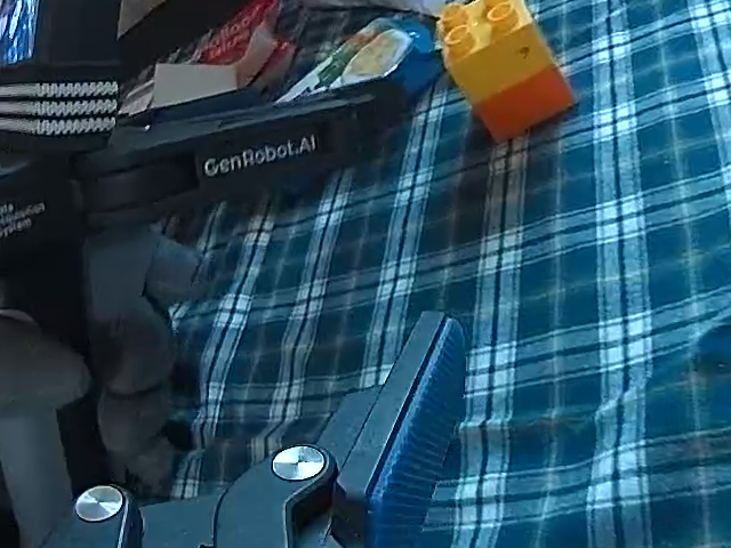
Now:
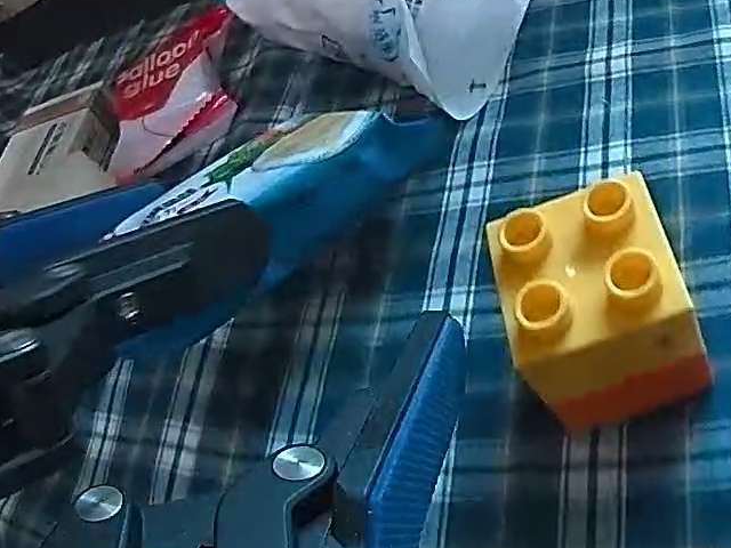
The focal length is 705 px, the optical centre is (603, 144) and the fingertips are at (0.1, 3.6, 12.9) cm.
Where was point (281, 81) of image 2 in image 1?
[323, 30]
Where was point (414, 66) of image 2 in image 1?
out of view
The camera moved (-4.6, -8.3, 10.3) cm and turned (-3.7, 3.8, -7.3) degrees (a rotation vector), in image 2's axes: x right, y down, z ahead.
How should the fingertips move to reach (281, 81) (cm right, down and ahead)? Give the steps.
Match in image 1: (323, 30)
Lens distortion: too large to triangulate
Depth ≈ 24.4 cm
Right of the camera ≈ -12.1 cm
Down from the camera ≈ -2.4 cm
From the fingertips = (right, down, depth) − fingertips = (-12.1, -2.4, 24.4) − (0.1, 3.6, 12.9) = (-12.2, -6.0, 11.5) cm
Between the fingers? no
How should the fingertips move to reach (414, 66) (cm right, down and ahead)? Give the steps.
Match in image 1: out of view, so can't triangulate
Depth ≈ 20.6 cm
Right of the camera ≈ -5.7 cm
Down from the camera ≈ -2.3 cm
From the fingertips = (right, down, depth) − fingertips = (-5.7, -2.3, 20.6) − (0.1, 3.6, 12.9) = (-5.8, -5.9, 7.7) cm
Between the fingers? no
